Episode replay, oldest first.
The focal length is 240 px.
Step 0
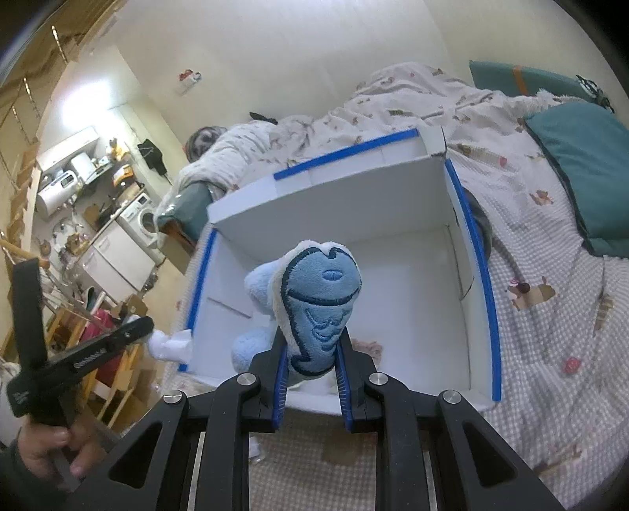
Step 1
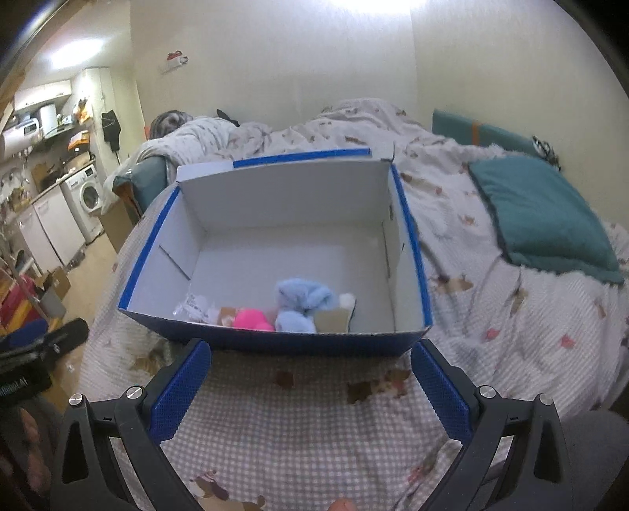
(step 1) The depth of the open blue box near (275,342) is 22.3 cm.
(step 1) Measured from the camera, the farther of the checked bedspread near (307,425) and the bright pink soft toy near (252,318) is the bright pink soft toy.
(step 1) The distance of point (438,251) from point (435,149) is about 59.6 cm.
